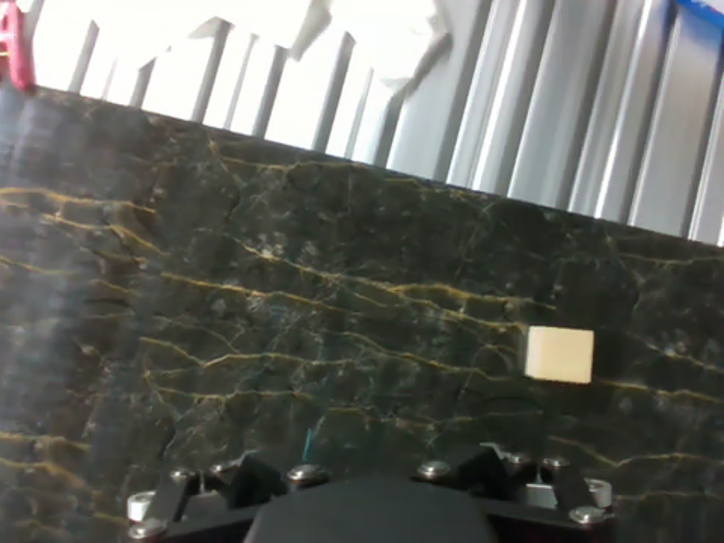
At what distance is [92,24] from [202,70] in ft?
0.251

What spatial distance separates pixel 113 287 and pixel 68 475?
117mm

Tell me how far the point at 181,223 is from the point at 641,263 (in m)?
0.291

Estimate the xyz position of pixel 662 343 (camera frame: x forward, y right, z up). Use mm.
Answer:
(422, 188, -45)

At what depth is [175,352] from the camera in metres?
0.426

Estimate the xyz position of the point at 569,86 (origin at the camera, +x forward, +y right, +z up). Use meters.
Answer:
(0.437, 0.134, 0.120)

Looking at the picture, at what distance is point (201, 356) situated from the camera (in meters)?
0.426

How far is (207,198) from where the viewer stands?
43.3 cm

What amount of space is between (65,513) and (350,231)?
0.242 meters

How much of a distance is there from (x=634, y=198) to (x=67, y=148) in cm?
36.1

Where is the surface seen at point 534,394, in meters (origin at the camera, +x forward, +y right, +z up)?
(0.421, 0.107, -0.076)

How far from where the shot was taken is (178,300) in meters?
0.428

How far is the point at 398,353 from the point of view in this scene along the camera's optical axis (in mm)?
424

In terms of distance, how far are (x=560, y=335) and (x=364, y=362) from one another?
0.120m

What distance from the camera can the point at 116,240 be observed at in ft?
1.417

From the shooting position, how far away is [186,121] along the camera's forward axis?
0.438 meters

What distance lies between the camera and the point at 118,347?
0.427 m

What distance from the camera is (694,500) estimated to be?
414mm
